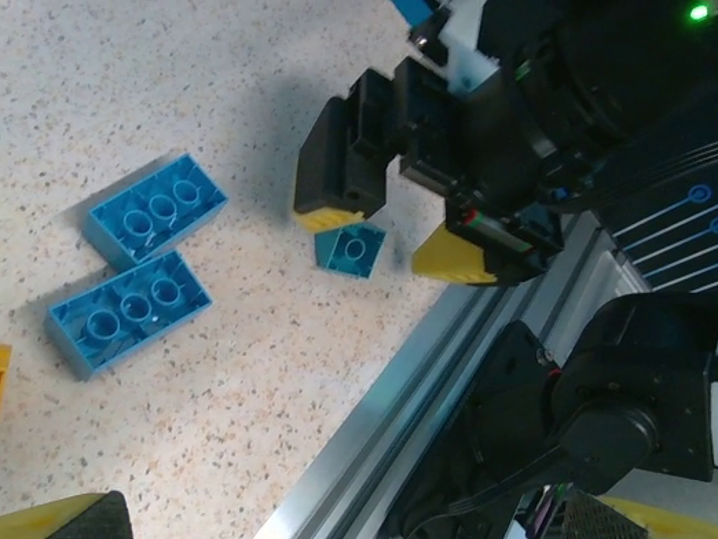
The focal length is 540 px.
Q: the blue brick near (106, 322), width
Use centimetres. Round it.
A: My estimate is 3 centimetres.
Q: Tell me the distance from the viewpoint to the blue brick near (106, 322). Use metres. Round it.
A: I'd estimate 0.23 metres.
